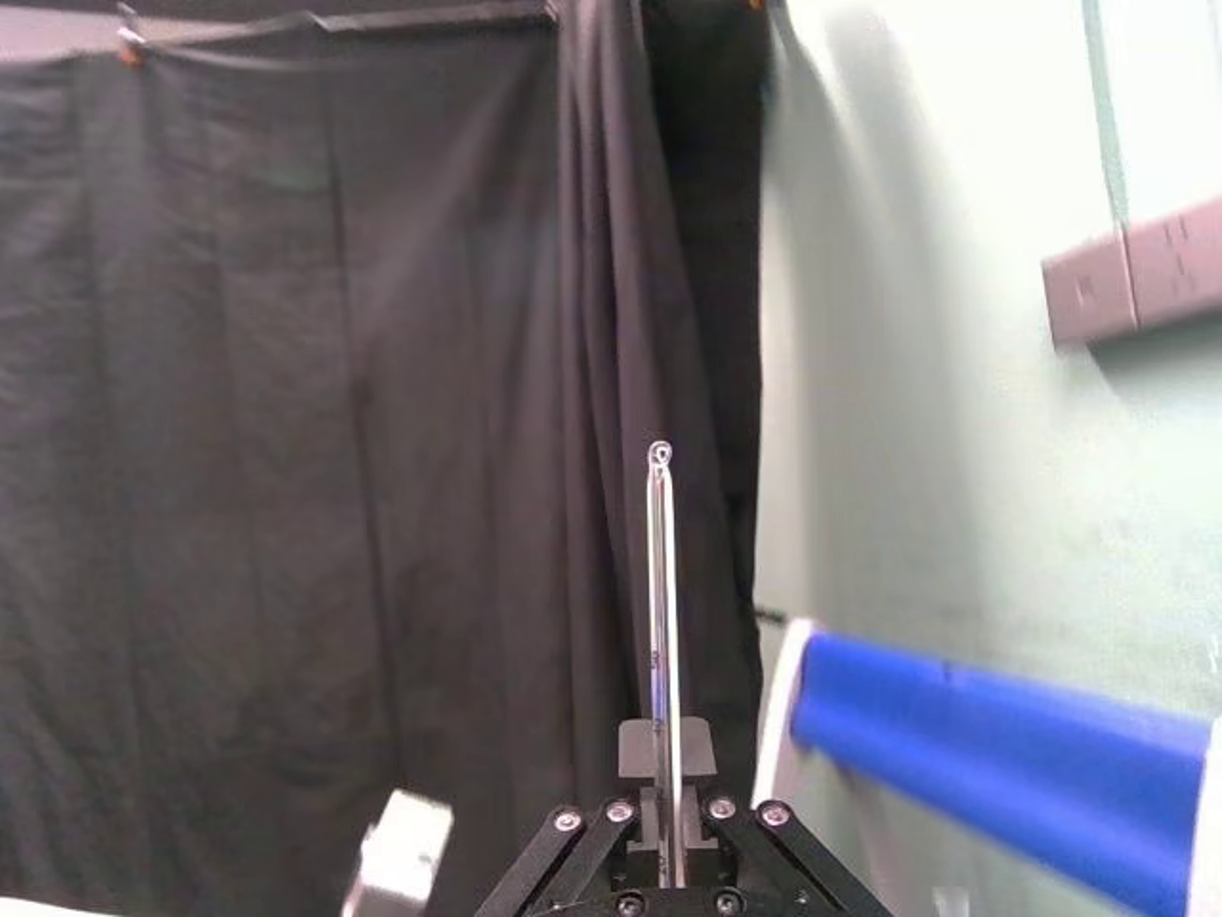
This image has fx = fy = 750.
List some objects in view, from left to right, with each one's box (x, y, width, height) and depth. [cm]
black curtain: [0, 0, 758, 917], 117.9 cm
white plastic object: [752, 619, 65, 189], 48.9 cm
blue roll: [792, 634, 419, 283], 28.6 cm

